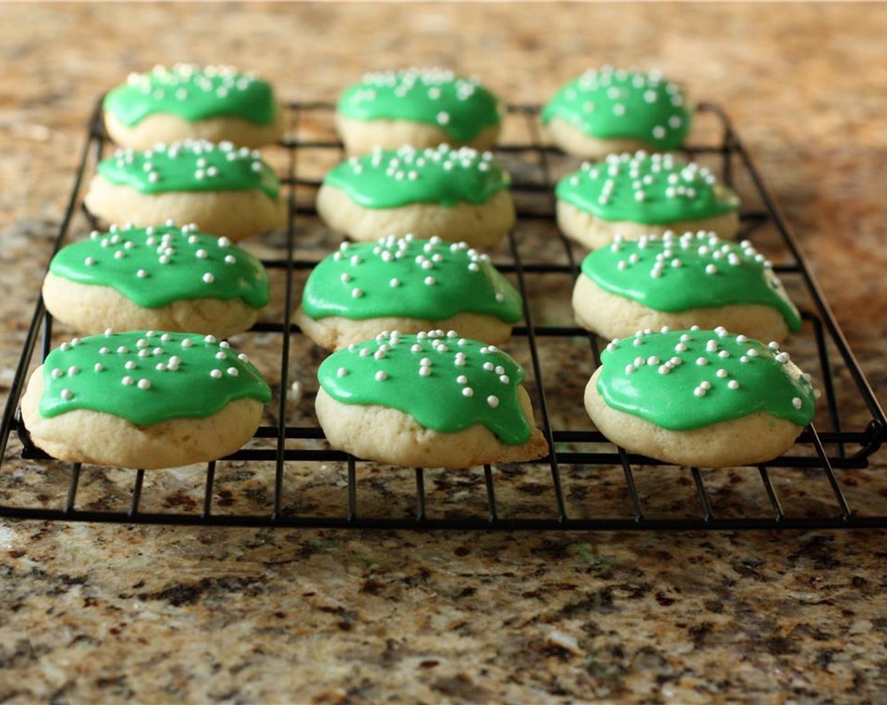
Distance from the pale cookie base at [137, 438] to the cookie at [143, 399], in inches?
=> 0.4 in
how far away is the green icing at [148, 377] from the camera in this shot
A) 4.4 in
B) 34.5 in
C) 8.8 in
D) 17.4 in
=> D)
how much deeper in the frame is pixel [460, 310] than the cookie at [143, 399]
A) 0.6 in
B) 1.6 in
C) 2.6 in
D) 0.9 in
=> C)
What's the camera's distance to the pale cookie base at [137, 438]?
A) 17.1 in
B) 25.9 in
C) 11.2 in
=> A)
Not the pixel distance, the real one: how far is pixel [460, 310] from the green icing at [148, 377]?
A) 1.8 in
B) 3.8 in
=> B)
